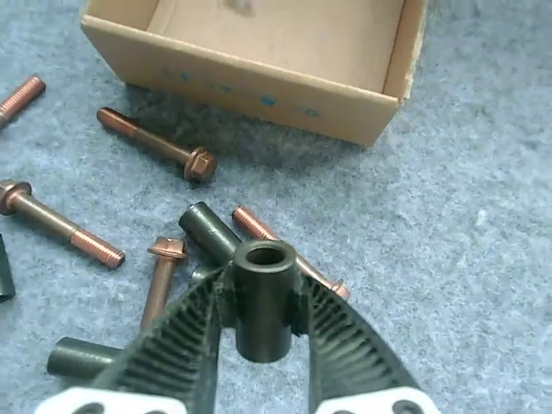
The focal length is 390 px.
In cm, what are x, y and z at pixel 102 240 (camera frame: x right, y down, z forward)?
(-9.7, 1.7, 20.5)

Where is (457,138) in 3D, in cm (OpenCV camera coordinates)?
(10.0, -4.0, 22.6)

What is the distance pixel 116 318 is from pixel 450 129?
0.695 ft

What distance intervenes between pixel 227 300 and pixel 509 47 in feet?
0.78

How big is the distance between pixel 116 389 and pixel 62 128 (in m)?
0.20

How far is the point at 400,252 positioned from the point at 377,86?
99 millimetres

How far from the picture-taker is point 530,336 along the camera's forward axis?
0.661 ft

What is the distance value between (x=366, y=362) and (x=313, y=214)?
0.438ft

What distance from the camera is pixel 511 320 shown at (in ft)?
0.67

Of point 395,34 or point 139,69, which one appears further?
point 395,34

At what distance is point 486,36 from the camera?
24.2 cm

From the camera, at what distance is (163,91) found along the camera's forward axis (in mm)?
226

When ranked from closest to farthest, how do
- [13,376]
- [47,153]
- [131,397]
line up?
[131,397]
[13,376]
[47,153]

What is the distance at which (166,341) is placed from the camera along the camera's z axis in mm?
90

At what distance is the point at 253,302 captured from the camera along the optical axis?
109mm

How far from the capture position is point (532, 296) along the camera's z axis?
0.21 metres

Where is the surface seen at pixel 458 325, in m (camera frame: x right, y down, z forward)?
(0.089, 0.061, 0.203)

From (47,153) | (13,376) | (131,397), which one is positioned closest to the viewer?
(131,397)

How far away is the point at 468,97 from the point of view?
0.763ft

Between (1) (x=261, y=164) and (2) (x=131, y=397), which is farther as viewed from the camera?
(1) (x=261, y=164)

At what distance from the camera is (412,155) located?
224mm
